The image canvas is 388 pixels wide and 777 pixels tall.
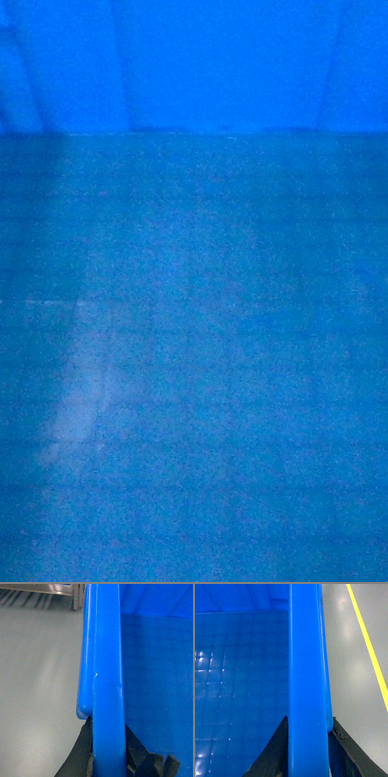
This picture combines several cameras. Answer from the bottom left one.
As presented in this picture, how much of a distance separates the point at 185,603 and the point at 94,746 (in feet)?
0.952

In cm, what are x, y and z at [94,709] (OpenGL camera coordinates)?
(-0.1, -1.3, -7.5)

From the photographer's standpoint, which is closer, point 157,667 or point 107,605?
point 107,605

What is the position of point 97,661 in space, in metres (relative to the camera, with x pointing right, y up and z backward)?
(0.001, 0.009, -0.080)

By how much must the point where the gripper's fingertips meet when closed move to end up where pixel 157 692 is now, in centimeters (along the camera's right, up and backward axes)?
(9.0, 0.6, -15.5)

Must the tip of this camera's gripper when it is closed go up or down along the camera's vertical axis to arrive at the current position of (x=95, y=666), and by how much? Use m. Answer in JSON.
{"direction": "up", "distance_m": 0.032}

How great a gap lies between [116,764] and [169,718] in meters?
0.205

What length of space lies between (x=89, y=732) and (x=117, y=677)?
0.097 feet

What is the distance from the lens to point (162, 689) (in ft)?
0.847

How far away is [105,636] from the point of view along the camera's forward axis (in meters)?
0.085

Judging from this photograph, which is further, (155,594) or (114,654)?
(155,594)

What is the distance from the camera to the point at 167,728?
0.239 meters

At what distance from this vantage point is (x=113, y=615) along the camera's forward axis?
0.293 ft

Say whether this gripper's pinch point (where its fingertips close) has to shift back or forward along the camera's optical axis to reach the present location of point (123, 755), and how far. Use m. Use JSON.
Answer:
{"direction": "back", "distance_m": 0.025}

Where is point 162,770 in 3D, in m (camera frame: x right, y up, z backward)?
(0.026, -0.036, -0.064)

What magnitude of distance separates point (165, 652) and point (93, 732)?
0.251m

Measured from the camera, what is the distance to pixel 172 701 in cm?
25.4

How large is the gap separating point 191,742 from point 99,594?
0.241m

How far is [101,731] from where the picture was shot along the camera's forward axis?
71 millimetres

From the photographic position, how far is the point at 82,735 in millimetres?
76

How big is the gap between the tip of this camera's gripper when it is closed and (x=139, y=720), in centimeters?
15.4

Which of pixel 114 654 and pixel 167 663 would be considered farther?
pixel 167 663

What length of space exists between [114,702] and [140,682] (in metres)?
0.194

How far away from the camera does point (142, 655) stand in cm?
27.6

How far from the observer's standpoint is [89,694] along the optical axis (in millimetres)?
78
